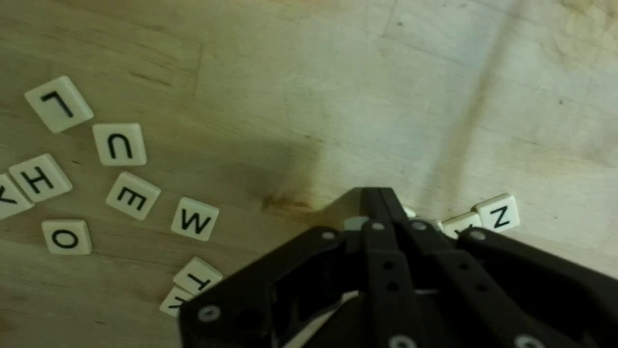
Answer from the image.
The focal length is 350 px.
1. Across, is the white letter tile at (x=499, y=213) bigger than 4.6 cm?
no
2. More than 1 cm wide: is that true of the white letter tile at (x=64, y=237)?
yes
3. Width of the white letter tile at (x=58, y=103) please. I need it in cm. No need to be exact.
2 cm
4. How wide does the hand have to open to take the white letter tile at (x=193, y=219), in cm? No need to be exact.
2 cm
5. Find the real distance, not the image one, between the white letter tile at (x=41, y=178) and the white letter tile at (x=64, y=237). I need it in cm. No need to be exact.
3 cm
